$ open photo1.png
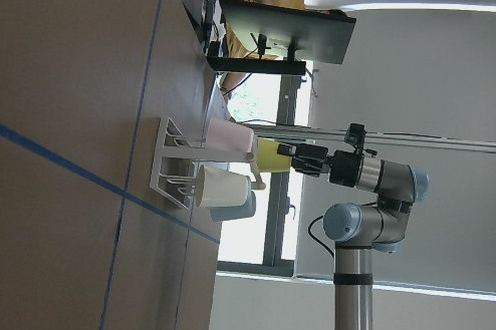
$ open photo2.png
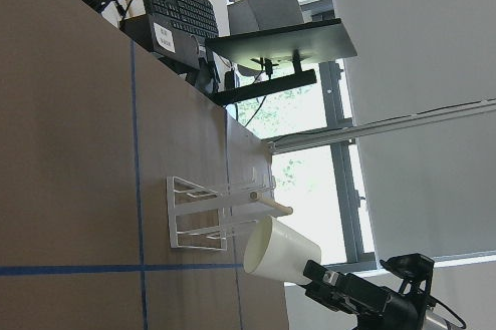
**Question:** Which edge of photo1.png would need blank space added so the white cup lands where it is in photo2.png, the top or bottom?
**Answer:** Top.

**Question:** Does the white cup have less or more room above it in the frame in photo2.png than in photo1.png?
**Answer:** More.

